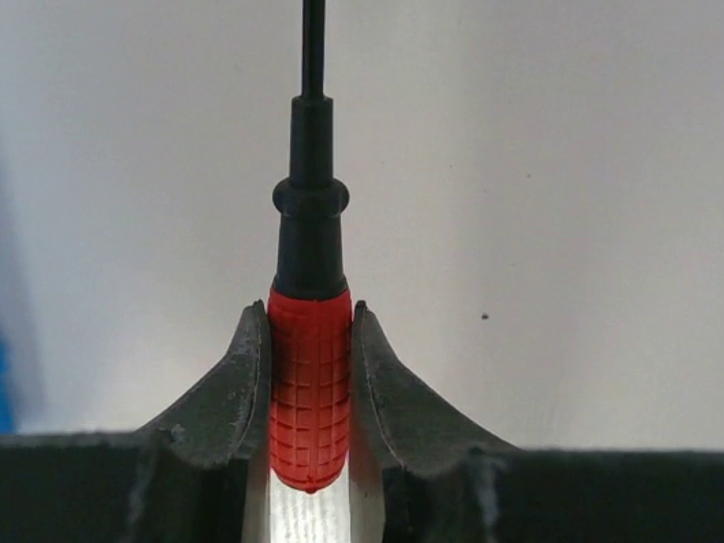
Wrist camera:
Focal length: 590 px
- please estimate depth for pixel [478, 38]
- approx. 226 mm
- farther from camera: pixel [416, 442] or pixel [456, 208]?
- pixel [456, 208]
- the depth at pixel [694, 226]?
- approx. 253 mm
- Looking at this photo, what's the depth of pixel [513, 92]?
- approx. 233 mm
